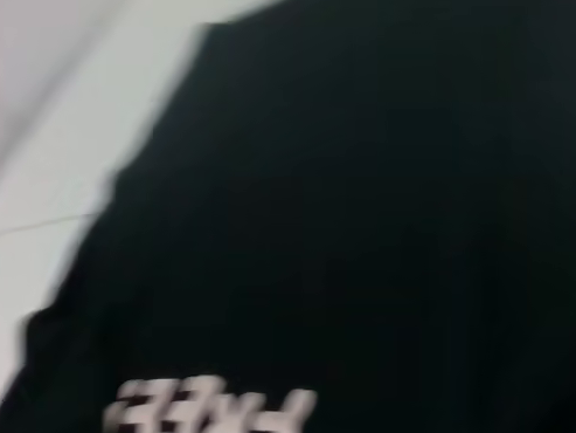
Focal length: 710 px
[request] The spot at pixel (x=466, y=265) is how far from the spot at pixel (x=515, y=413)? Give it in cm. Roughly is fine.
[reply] I'd say 9 cm.
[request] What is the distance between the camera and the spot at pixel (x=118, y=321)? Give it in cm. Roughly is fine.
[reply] That's 55 cm.
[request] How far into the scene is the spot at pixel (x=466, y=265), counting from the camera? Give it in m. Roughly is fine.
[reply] Its depth is about 0.37 m.
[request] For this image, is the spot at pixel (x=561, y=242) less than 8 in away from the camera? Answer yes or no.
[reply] no
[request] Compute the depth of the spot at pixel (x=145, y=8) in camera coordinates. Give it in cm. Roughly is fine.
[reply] Roughly 103 cm from the viewpoint.
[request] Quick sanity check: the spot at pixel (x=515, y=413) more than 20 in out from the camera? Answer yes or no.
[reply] no
